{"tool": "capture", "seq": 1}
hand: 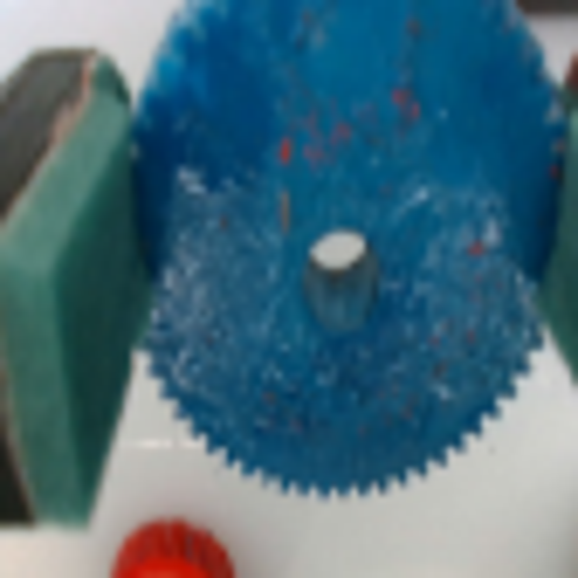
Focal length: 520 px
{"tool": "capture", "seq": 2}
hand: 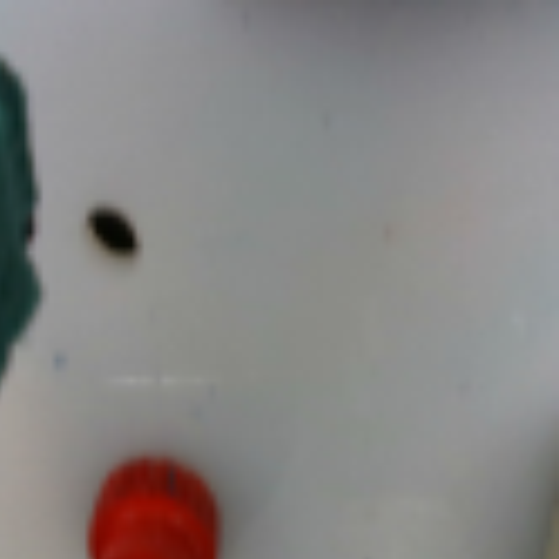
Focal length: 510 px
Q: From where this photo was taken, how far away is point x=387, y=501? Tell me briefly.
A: Approximately 35.4 cm.
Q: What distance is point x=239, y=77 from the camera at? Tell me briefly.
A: 27.3 cm from the camera.
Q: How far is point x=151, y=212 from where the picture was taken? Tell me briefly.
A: Approximately 30.0 cm.
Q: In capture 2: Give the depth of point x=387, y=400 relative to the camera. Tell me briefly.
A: 33.0 cm or so.
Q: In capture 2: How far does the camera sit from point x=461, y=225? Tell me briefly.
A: Somewhere near 29.0 cm.
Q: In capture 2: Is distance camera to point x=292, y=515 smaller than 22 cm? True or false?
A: False.
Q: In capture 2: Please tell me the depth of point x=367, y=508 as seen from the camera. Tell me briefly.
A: 35.7 cm or so.
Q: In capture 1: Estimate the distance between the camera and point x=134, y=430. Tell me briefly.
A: Close to 34.2 cm.
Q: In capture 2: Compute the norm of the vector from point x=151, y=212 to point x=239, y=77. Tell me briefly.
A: Approximately 9.6 cm.
